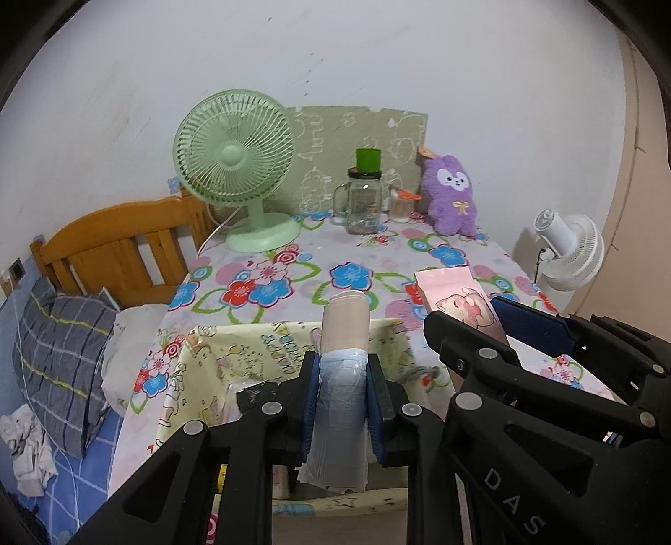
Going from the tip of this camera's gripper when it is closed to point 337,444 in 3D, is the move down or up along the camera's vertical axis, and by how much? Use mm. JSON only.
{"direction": "down", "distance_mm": 26}

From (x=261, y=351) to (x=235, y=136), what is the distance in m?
0.33

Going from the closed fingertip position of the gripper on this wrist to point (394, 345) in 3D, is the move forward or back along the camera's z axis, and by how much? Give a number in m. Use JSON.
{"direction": "forward", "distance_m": 0.088}

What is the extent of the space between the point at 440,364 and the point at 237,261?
407mm

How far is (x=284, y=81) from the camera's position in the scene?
0.44 metres

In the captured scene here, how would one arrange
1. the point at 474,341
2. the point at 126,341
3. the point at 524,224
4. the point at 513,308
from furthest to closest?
the point at 524,224 → the point at 126,341 → the point at 513,308 → the point at 474,341

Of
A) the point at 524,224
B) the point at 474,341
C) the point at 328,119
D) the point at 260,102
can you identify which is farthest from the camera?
the point at 524,224

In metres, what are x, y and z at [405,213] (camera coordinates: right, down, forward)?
(0.167, -0.198, 0.608)

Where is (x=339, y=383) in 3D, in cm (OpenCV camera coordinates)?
(0.1, 3.8, 10.5)

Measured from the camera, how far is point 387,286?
0.42 meters

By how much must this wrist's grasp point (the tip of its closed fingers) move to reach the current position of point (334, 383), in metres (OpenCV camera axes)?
(-0.001, 0.004, -0.025)

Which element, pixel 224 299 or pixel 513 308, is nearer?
pixel 513 308

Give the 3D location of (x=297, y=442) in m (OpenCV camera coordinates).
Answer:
(-0.012, 0.045, 0.068)

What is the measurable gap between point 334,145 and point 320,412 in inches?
24.10

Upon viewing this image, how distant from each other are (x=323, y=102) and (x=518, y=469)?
2.168ft

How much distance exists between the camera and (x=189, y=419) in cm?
16.8

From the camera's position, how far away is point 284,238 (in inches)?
20.85

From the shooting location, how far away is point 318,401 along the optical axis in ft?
0.34

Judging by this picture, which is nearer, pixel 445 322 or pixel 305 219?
pixel 445 322

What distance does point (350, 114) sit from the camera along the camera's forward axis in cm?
50.8

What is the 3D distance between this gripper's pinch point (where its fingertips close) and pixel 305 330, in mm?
94

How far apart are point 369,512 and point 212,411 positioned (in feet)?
0.57

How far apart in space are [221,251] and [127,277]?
48.0cm

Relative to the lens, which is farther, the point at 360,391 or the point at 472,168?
the point at 472,168

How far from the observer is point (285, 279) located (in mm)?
436

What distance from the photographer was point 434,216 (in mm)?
570

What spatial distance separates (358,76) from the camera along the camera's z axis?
1.454ft
